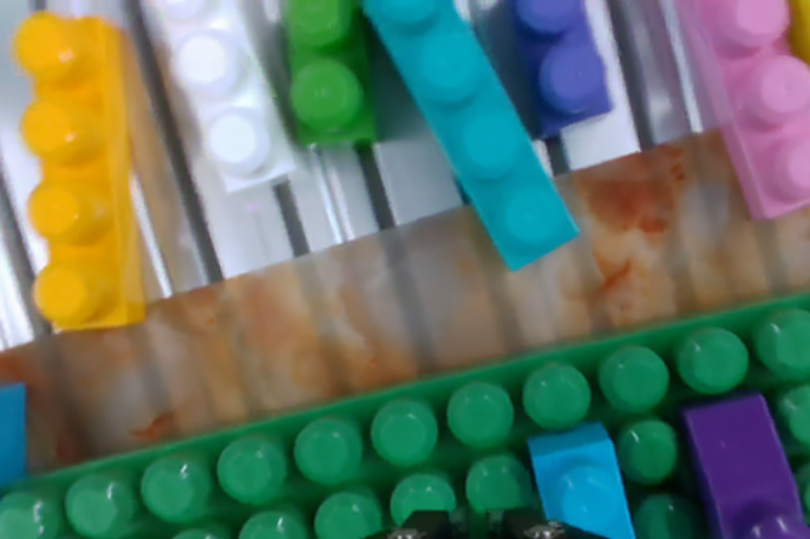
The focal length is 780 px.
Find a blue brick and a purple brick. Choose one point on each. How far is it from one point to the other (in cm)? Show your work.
Blue brick: at (439, 58), depth ≈ 28.9 cm
Purple brick: at (762, 534), depth ≈ 28.7 cm
Difference in the image plane ≈ 21.1 cm
Depth difference = 28.9 − 28.7 = 0.2 cm
Total distance = √(difference in the image plane² + depth difference²) = √(21.1² + 0.2²) = 21.1 cm
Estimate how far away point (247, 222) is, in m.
0.350
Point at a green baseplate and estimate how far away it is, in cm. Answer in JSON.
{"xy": [127, 527], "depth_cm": 32.6}
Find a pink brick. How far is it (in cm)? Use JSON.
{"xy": [758, 80], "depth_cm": 30.6}
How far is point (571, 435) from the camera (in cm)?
31.5
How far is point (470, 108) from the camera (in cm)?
30.0
